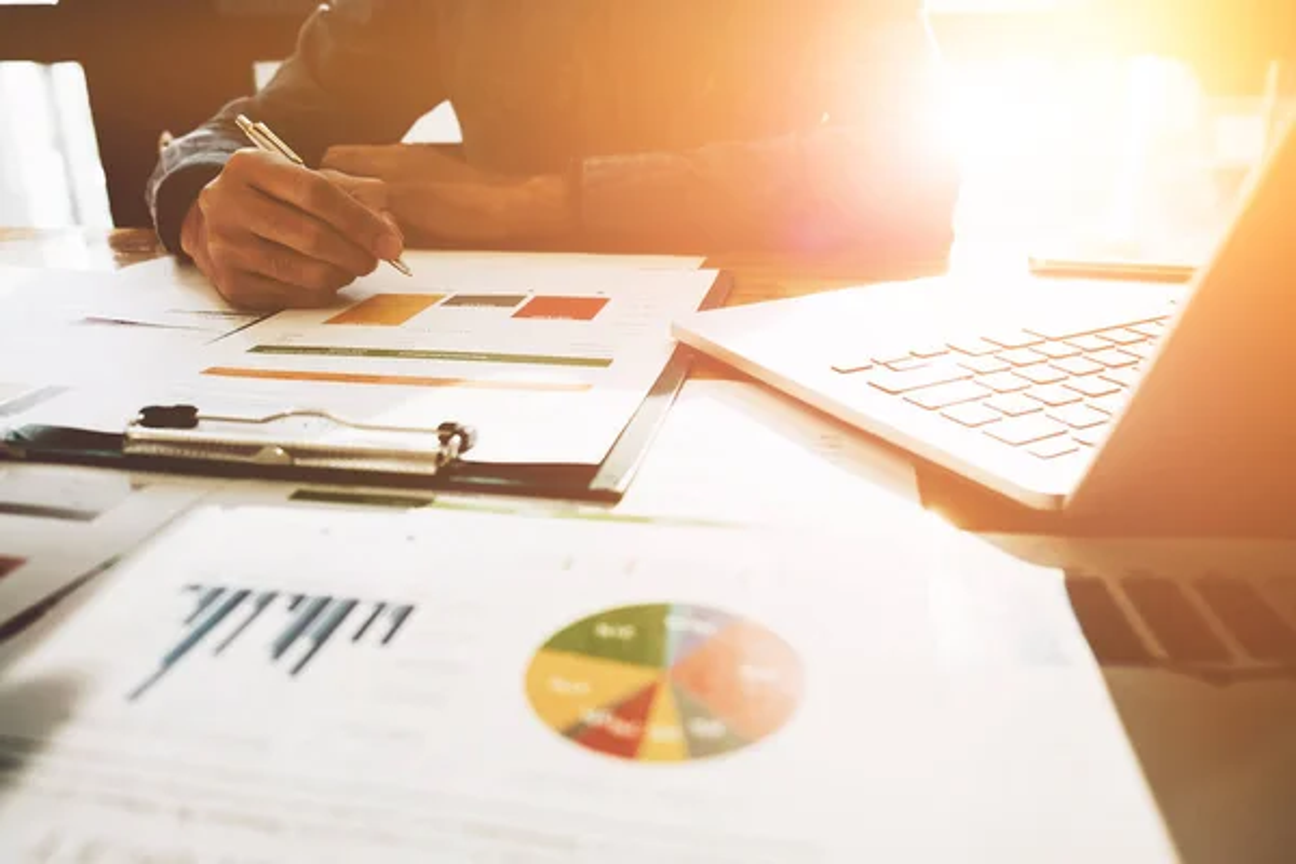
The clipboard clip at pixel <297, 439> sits 0.475m from the camera.
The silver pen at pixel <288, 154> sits 0.720m from the camera.
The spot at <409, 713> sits 0.360m from the camera.
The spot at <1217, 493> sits 0.427m from the camera.
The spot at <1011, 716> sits 0.360m from the camera.
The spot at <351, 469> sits 0.469m from the camera.
